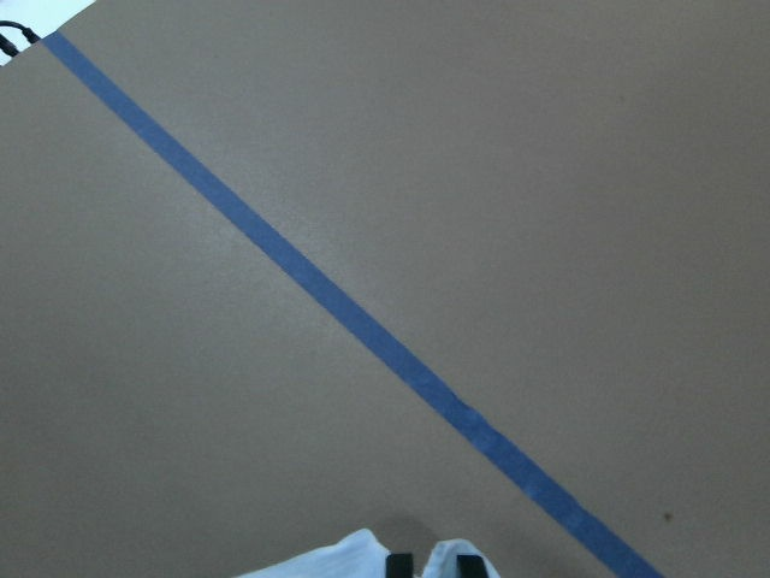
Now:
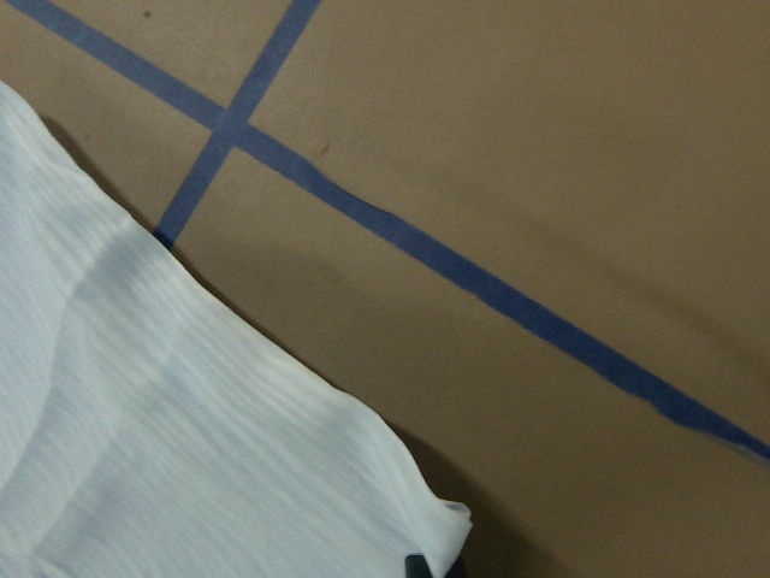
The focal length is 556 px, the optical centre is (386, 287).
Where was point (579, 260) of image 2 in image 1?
out of view
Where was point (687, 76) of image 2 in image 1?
out of view
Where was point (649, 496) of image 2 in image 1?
out of view
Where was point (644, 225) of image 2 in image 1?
out of view
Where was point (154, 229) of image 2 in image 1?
out of view
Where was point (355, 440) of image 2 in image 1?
out of view
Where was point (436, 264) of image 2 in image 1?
out of view
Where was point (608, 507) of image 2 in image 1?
out of view
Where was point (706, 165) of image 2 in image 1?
out of view
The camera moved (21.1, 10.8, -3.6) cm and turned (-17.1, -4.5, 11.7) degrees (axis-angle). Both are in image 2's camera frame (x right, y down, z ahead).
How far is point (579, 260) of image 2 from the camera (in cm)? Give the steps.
Match in image 1: out of view, so can't triangulate
Depth: about 19.0 cm
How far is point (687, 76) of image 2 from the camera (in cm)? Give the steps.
Match in image 1: out of view, so can't triangulate
Depth: about 18.8 cm
